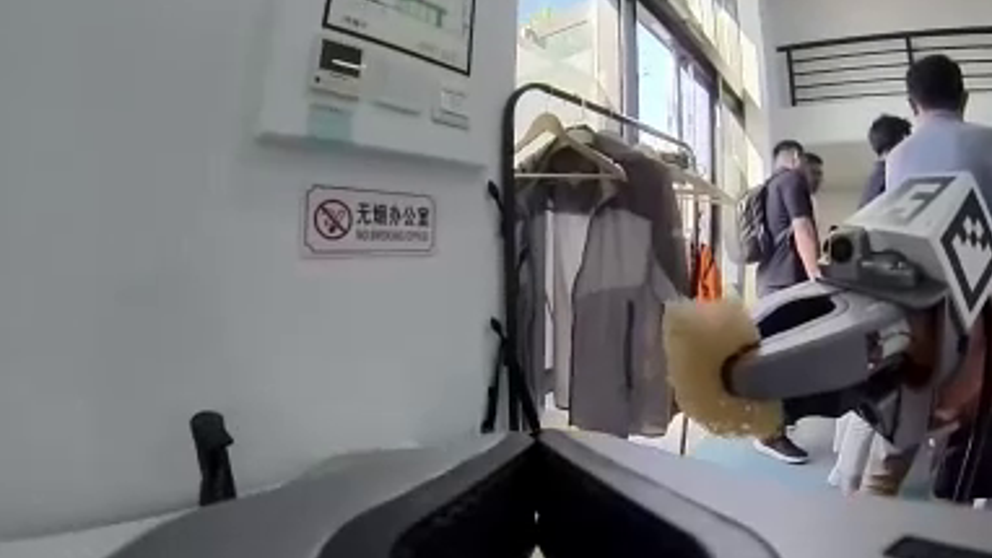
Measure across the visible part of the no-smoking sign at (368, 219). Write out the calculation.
Actual span ≈ 11.3 cm
Opposite edges: (368, 190), (368, 255)
Span in the image = 255 − 190 = 65 px
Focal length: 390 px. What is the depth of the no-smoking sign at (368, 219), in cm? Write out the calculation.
Depth = focal length × actual span / span in the image = 390 × 11.3 / 65 = 67.8 cm
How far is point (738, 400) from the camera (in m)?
0.180
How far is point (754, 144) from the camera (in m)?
3.552
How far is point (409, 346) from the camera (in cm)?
69.8
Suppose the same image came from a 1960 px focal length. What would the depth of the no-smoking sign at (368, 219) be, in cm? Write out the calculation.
Depth = focal length × actual span / span in the image = 1960 × 11.3 / 65 = 340.7 cm
